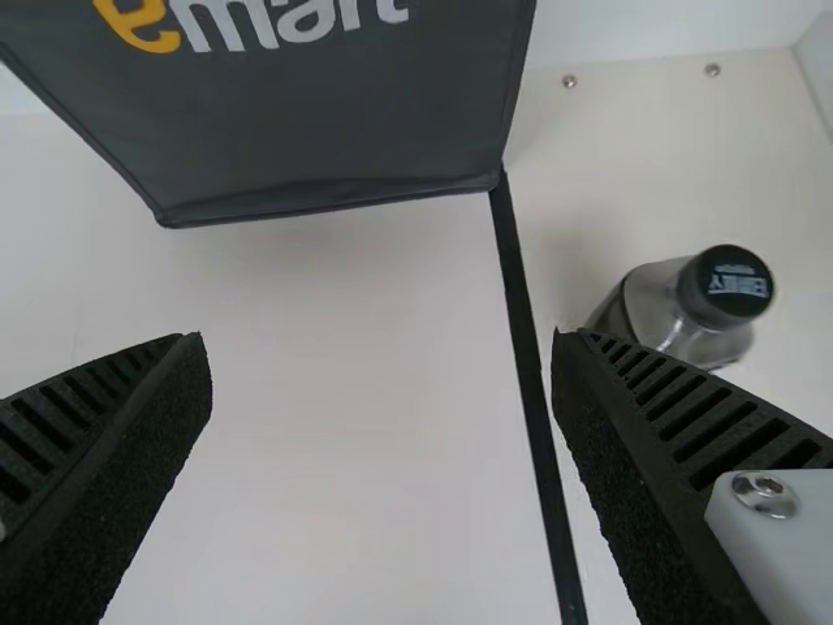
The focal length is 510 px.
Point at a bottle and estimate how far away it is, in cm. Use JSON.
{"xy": [693, 306], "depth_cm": 24.6}
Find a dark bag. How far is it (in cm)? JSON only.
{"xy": [236, 110], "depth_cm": 31.3}
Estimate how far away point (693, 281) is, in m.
0.24
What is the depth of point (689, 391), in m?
0.09
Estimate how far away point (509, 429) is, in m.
0.38
